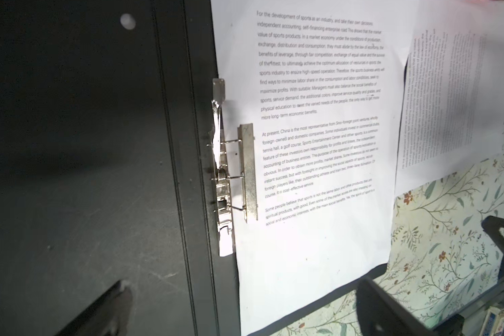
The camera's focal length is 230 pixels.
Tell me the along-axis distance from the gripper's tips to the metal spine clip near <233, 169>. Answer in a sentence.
Projected onto the approach axis, the distance from the fingertips to the metal spine clip near <233, 169> comes to 3.8 inches.
